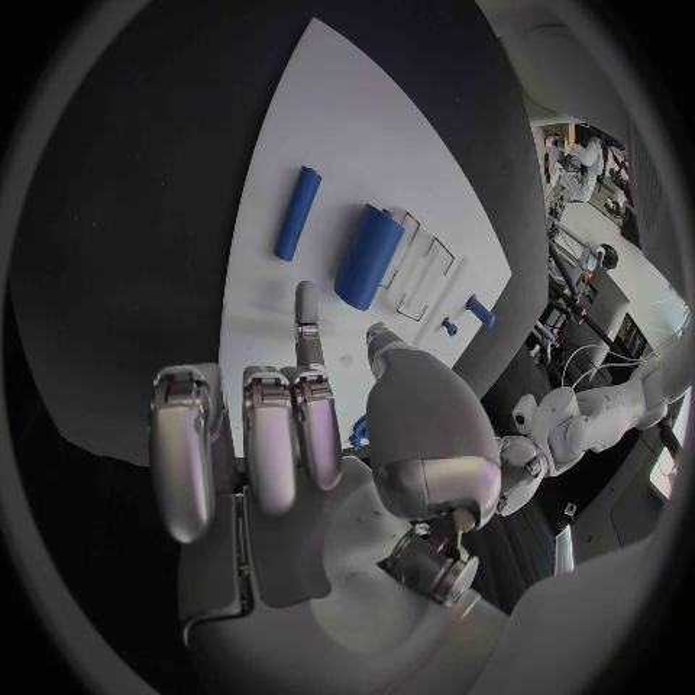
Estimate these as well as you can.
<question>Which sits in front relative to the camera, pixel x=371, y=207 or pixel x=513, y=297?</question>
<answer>Pixel x=371, y=207 is nearer the lens.</answer>
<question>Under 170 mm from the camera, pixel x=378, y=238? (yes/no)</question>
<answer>yes</answer>
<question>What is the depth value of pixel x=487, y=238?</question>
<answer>Its depth is about 195 mm.</answer>
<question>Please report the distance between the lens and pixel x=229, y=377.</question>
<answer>The camera is 154 mm from pixel x=229, y=377.</answer>
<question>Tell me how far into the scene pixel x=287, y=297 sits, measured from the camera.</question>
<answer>152 mm or so.</answer>
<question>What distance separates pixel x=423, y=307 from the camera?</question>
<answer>The depth is 190 mm.</answer>
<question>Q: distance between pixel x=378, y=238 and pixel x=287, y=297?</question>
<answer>About 80 mm apart.</answer>
